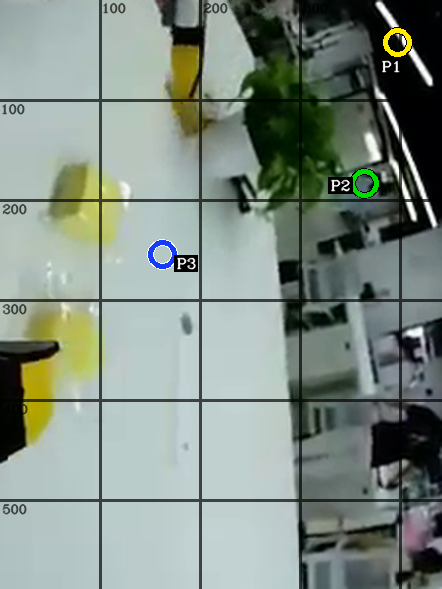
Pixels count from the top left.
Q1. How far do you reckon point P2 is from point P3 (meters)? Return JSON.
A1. {"answer_m": 5.457}

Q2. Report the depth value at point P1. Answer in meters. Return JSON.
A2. {"answer_m": 4.621}

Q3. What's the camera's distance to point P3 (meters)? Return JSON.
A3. {"answer_m": 0.692}

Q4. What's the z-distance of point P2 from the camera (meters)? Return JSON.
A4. {"answer_m": 5.498}

